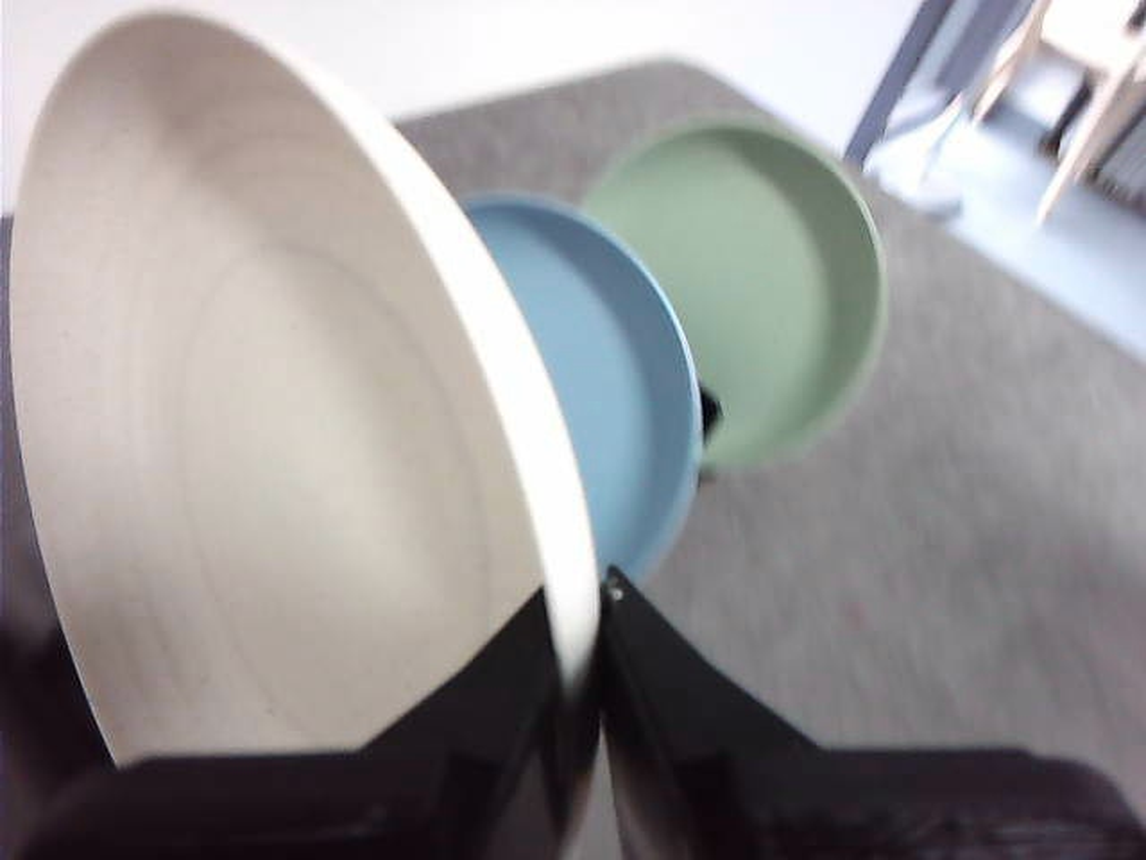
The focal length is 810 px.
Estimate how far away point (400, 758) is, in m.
0.06
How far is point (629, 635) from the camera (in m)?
0.10
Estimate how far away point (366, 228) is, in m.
0.15
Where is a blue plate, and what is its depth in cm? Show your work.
Position in the image: (598, 314)
Edges: (548, 203), (674, 538)
Apparent span = sqrt((674 - 548)**2 + (538 - 203)**2) = 358 px
Actual span ~ 15.2 cm
Depth = focal length * actual span / apparent span = 810 * 15.2 / 358 = 34.4 cm
